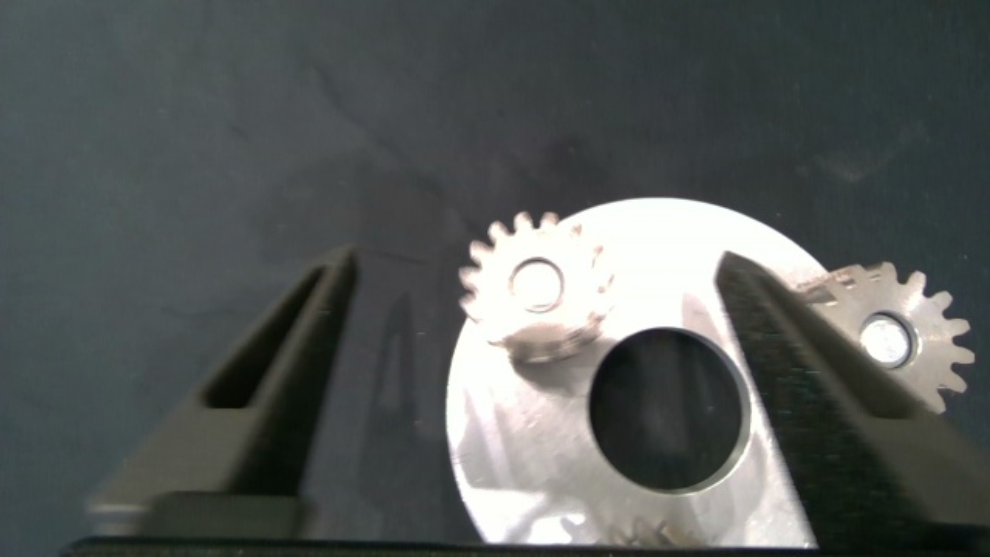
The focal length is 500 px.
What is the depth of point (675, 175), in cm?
17.8
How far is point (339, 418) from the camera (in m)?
0.166
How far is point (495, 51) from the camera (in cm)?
19.0
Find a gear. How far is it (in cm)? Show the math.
Position in the image: (537, 304)
Edges: (486, 334), (587, 241)
Size in the image = √((587 - 486)² + (334 - 241)²) = 137 px
Actual size ≈ 3.8 cm
Depth = focal length · actual size / size in the image = 500 · 3.8 / 137 = 13.9 cm
